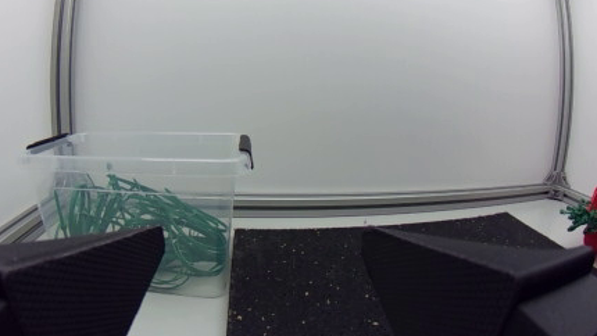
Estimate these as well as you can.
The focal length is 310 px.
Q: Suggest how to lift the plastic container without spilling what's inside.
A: Keep it level and upright
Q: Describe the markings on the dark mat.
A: The mat is scattered with small, light-coloured specks.
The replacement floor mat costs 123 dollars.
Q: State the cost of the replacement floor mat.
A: The replacement floor mat costs 123 dollars.
Q: camera to the spot at pixel (132,35) distance pls
A: 20.7 inches.
Q: Check whether the spot at pixel (360,295) lies at a greater depth than the bin seen at (143,207).
A: Yep.
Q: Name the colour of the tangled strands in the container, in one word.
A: Green
Q: How far does the spot at pixel (497,156) lie from the point of view of this shot?
A: 28.8 inches.
